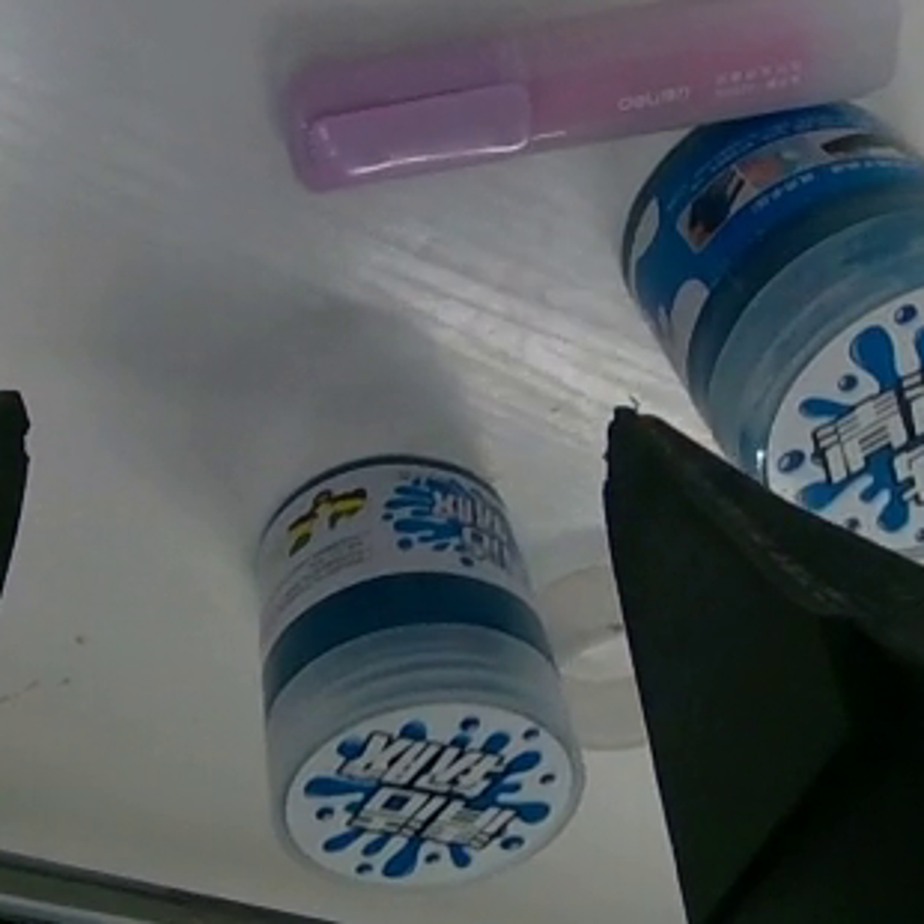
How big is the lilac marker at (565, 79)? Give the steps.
Real size ≈ 12.4 cm
Endpoints: (281, 129), (898, 22)
Size in the image = √((898 − 281)² + (129 − 22)²) = 626 px
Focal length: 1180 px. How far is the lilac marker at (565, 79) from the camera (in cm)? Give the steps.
Depth = focal length × real size ÷ size in the image = 1180 × 12.4 ÷ 626 = 23.4 cm
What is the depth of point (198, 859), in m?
0.35
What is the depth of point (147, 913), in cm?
35.9
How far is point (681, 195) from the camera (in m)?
0.23
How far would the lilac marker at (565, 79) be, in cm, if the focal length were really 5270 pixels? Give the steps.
Depth = focal length × real size ÷ size in the image = 5270 × 12.4 ÷ 626 = 104.4 cm
